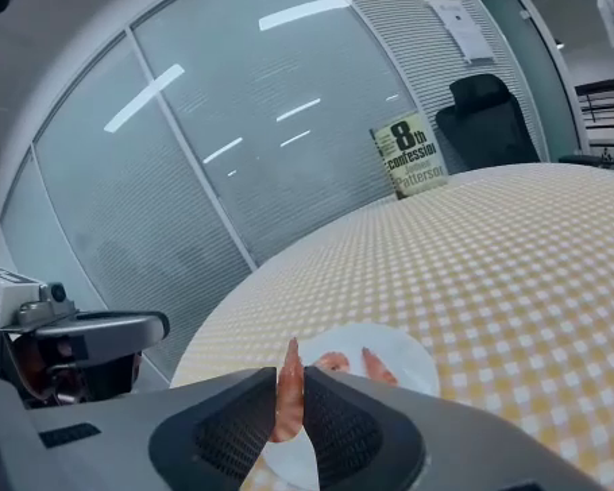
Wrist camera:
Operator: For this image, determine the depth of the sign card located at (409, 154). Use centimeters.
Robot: 60.6 centimeters
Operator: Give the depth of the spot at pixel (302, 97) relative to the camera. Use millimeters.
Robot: 844 millimeters
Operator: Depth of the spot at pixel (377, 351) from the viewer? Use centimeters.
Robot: 16.3 centimeters
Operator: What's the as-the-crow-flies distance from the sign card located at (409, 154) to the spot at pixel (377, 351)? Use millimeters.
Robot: 645 millimeters
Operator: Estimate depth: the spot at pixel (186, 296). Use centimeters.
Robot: 99.3 centimeters
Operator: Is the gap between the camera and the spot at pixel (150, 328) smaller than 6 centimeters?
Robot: Nope
